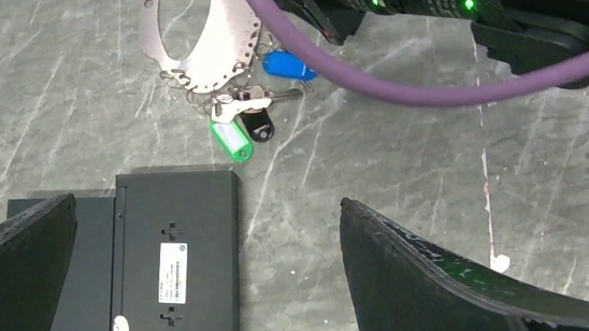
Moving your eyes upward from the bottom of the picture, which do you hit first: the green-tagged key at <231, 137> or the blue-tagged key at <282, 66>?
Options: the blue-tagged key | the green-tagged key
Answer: the green-tagged key
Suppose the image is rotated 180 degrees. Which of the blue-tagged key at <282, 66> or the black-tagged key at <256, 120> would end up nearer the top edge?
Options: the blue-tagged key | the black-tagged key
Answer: the black-tagged key
